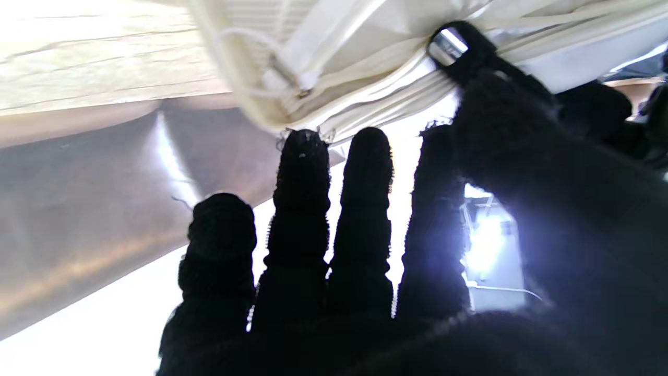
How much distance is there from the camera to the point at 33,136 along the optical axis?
1.044ft

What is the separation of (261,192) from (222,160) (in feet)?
0.303

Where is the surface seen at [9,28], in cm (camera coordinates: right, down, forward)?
(-19.2, -9.4, 16.3)

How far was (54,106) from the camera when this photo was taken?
0.278 meters

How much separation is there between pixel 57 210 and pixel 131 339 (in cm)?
17.7

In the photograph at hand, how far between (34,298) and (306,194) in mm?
380

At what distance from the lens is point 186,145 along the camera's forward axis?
1.521 feet

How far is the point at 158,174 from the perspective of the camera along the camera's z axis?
1.371 feet

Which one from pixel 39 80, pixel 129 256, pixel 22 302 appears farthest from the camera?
pixel 129 256

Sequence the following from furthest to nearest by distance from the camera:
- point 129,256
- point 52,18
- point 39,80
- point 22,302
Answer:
1. point 129,256
2. point 22,302
3. point 39,80
4. point 52,18

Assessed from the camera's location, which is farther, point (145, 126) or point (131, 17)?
point (145, 126)

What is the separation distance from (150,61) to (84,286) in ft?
0.867

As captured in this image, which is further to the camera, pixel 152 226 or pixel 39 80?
pixel 152 226

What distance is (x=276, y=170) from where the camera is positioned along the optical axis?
592 mm

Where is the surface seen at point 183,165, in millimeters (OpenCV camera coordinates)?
(-238, -34, 451)

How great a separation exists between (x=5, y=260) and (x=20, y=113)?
152 millimetres

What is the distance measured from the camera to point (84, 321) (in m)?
0.316

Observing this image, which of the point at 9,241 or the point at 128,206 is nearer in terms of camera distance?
the point at 9,241

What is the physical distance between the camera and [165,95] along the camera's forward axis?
1.192 ft

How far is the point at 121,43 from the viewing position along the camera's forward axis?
21.6 cm

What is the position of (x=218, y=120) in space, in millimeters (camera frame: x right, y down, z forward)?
(-212, -121, 523)

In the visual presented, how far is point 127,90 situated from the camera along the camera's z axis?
304 mm

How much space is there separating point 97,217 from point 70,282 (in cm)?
7.8
